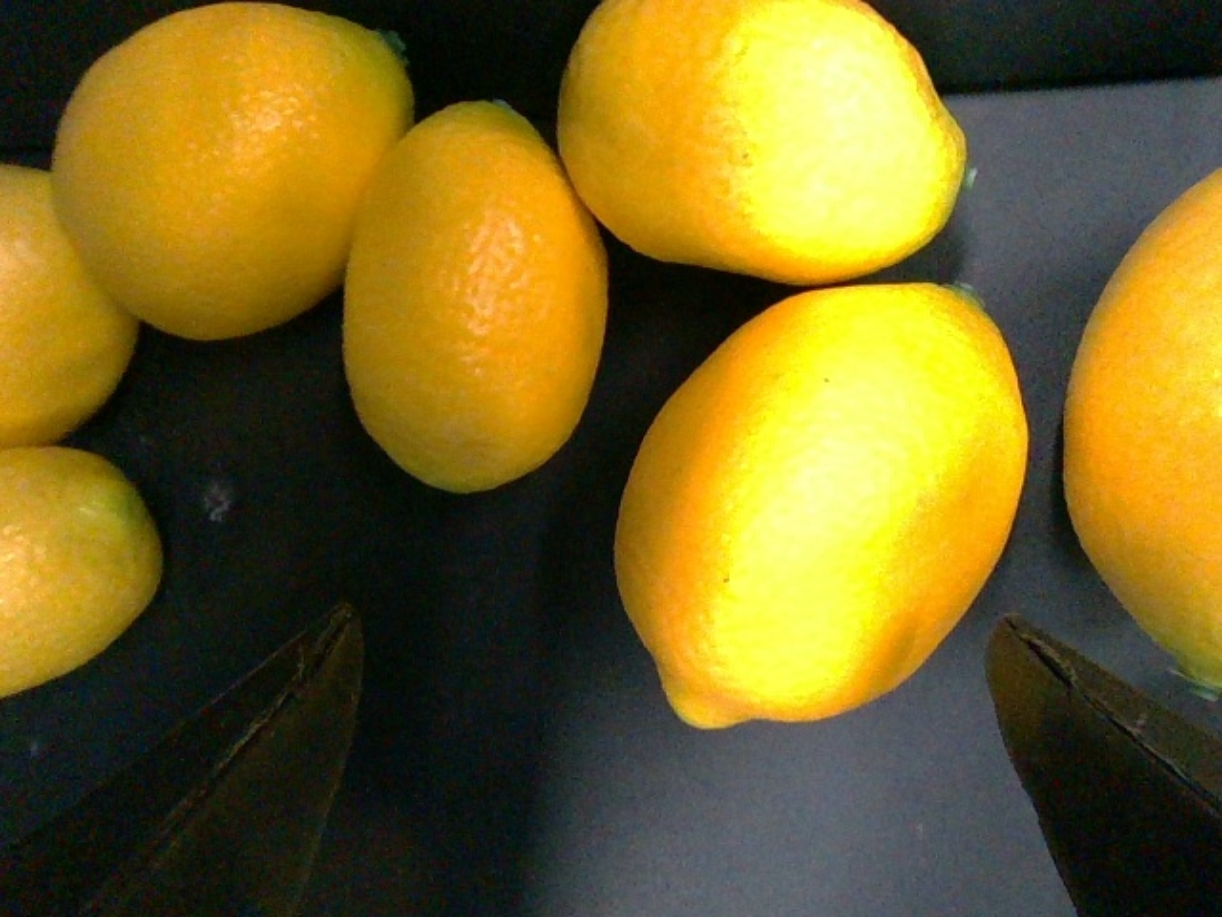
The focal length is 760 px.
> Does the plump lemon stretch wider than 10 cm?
No
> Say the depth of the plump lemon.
11.6 cm.
